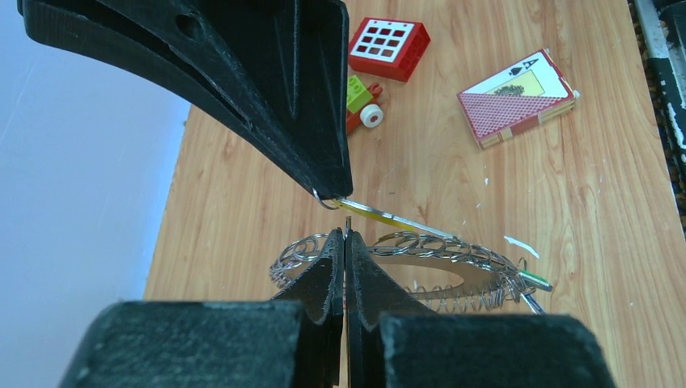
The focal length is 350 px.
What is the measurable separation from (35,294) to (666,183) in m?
0.747

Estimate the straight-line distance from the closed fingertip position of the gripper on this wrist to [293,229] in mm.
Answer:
323

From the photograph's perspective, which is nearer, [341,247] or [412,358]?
[412,358]

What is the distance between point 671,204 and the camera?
267 mm

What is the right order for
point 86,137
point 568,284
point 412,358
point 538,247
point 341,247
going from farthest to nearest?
1. point 86,137
2. point 538,247
3. point 568,284
4. point 341,247
5. point 412,358

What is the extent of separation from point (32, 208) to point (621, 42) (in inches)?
29.66

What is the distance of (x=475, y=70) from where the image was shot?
394 millimetres

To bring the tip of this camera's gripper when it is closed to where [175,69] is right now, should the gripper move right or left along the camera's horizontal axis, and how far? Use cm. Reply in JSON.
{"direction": "left", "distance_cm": 6.0}

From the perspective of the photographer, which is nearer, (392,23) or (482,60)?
(482,60)

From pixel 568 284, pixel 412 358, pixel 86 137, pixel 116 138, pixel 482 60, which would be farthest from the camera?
pixel 116 138

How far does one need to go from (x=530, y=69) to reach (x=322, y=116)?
287mm

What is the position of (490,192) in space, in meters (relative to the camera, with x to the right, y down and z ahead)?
(0.138, -0.004, 0.342)

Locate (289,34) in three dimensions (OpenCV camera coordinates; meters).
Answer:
(-0.022, -0.061, 0.130)

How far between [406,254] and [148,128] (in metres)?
0.670

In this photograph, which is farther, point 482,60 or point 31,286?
point 31,286

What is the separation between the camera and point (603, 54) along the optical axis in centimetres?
32.7

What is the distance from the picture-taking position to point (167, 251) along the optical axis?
59.9 cm

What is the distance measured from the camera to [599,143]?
0.306m

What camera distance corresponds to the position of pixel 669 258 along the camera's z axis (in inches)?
10.16

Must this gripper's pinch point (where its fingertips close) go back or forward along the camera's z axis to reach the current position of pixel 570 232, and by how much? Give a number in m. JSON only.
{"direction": "forward", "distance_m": 0.146}

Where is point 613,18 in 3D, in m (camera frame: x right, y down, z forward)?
(0.254, -0.171, 0.332)

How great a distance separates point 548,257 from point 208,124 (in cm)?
59.9

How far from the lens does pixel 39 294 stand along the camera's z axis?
49.8 cm

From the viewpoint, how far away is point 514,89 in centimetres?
34.0

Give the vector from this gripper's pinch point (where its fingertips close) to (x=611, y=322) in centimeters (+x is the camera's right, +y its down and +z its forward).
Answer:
(20.2, 7.8, 11.4)

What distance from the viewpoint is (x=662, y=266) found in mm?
258

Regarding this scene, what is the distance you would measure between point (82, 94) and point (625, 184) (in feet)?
2.458
